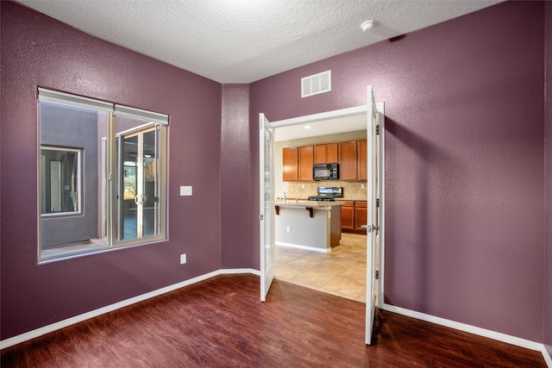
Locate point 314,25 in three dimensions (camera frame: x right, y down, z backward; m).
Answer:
(0.36, -1.48, -2.33)

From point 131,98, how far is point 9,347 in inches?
94.1

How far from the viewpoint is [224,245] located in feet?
11.9

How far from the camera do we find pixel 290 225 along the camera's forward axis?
518 cm

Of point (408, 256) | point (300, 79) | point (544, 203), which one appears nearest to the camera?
point (544, 203)

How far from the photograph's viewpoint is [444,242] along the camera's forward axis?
7.47ft

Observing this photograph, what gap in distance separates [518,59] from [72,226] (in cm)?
683

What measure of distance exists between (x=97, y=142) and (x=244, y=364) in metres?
5.22

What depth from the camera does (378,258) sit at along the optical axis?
2604mm

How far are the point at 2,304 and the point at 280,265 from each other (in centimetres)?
302

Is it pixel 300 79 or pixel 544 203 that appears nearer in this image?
pixel 544 203

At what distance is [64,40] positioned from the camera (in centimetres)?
225

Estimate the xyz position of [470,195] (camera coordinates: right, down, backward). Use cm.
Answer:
(169, 10, -217)

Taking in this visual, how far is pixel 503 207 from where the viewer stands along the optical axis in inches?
80.6

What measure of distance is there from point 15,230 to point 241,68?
2.74 metres

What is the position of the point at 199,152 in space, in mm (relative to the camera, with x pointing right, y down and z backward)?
(-1031, -419, -3367)

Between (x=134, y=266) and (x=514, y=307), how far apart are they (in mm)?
3524

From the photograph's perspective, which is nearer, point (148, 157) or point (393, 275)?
point (393, 275)

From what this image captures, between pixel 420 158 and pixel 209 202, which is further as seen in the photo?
pixel 209 202

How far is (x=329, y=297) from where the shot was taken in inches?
110

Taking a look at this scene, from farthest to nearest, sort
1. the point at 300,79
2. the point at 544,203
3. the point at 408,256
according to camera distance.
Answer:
the point at 300,79 → the point at 408,256 → the point at 544,203

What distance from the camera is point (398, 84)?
2.49 m

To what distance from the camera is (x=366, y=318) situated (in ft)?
6.23
